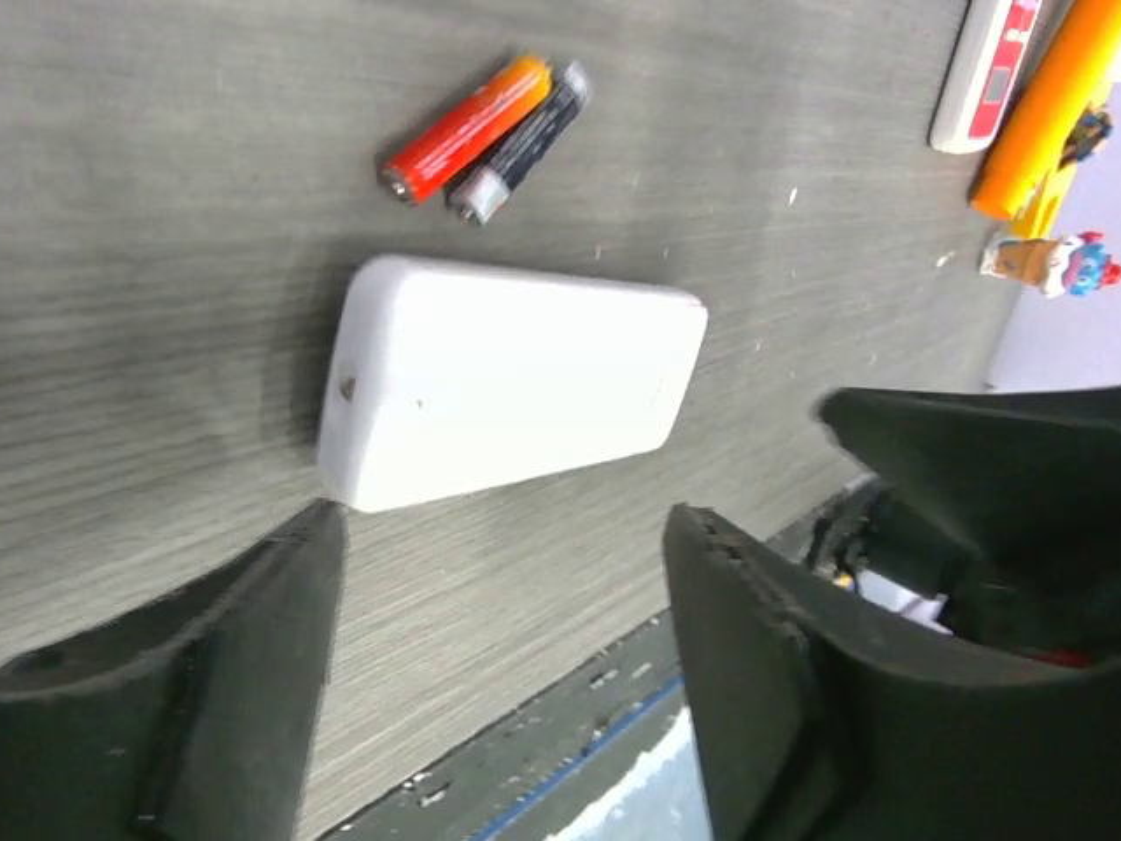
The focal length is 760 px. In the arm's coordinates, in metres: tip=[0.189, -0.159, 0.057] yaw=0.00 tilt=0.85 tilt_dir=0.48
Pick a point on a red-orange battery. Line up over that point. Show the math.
Red-orange battery: pixel (496, 106)
Spot straight below the gripper: (418, 456)
Offset right in the picture ~ 0.032 m
Offset up in the picture ~ 0.069 m
Picture right, in the arm's axes = (cos(yaw), sin(yaw)) = (cos(0.00), sin(0.00)) = (1.000, 0.000)
Picture up, in the arm's axes = (-sin(yaw), cos(yaw)) = (0.000, 1.000)
Move = offset right * picture right + offset up * picture up = 0.032 * (1.000, 0.000) + 0.069 * (0.000, 1.000) = (0.032, 0.069) m
New position = tip + move = (0.189, -0.159) + (0.032, 0.069) = (0.221, -0.090) m
Distance to move = sqrt(0.032**2 + 0.069**2) = 0.076 m
Lined up already (within 0.02 m)? 0.076 >= 0.02, so no
